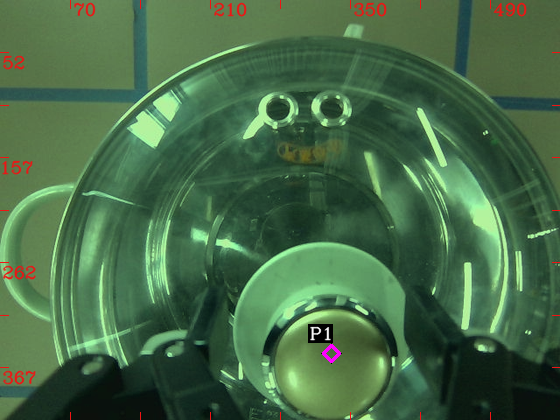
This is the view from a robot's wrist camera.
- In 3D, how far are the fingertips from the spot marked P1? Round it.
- About 0.03 m from the spot marked P1.
